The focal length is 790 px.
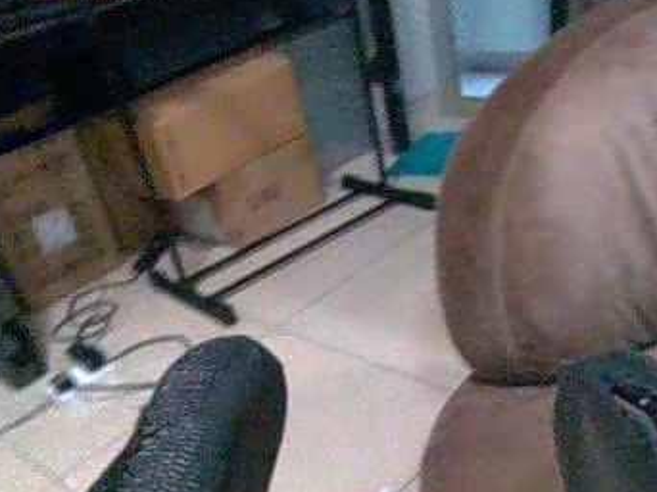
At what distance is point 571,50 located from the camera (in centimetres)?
77.4

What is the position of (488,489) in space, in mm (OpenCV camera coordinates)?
(138, 209, 647)

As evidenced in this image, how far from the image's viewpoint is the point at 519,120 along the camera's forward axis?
0.743 m

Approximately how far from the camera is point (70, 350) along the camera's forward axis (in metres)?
1.662

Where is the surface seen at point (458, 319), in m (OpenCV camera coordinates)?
(0.128, 0.074, 0.759)

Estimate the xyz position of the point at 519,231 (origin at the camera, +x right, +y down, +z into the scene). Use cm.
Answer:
(17.6, -1.2, 71.6)

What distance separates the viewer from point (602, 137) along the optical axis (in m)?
0.736

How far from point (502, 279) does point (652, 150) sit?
0.631 ft

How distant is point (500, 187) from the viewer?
0.723 m

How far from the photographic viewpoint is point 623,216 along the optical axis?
2.432 feet

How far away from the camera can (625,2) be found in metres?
0.798

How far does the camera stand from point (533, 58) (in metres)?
0.799

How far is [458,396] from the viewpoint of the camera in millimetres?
800
